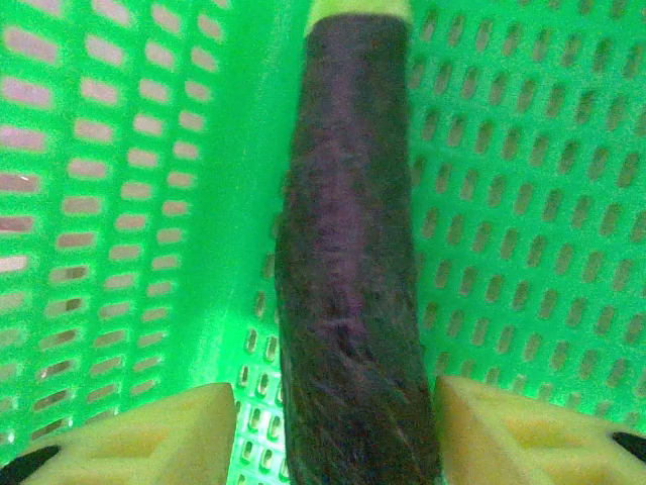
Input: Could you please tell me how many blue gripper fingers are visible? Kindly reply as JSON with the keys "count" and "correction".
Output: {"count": 2, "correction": "The gripper fingers are yellow, not blue."}
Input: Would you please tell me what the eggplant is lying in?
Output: The eggplant is lying in a green basket with slotted sides.
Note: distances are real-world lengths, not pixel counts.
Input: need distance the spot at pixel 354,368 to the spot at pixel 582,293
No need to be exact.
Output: 6 centimetres
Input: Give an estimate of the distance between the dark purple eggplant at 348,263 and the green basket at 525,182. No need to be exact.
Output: 5 centimetres
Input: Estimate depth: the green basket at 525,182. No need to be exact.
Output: 10 centimetres
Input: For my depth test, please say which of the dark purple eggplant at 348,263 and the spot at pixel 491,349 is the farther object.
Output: The spot at pixel 491,349
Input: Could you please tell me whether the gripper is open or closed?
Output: The gripper is open, with its two fingers spread apart.
